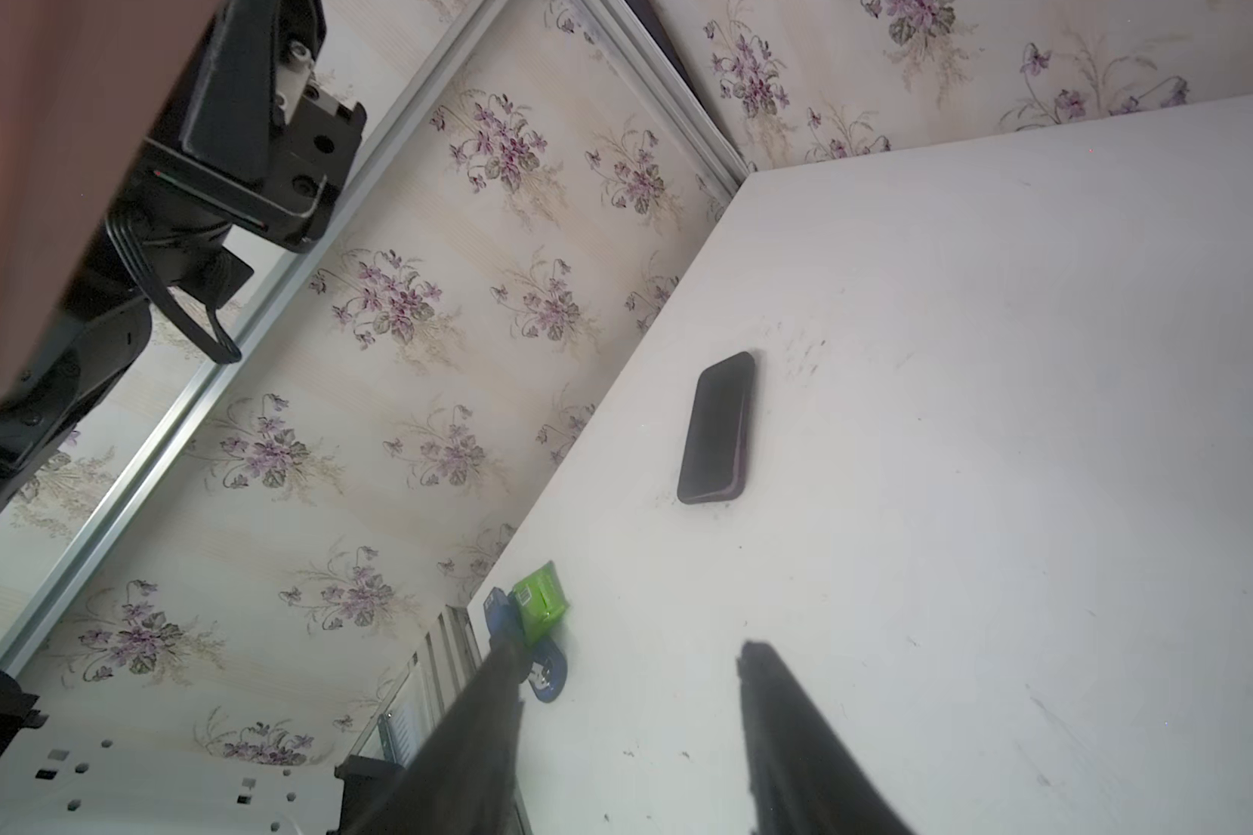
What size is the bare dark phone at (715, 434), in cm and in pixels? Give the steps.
Real span ≈ 14.7 cm
Edges: (709, 501), (723, 360)
Apparent span = √((723 − 709)² + (501 − 360)²) = 142 px
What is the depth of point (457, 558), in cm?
72.8
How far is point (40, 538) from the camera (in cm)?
51.9
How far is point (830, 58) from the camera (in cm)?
55.3
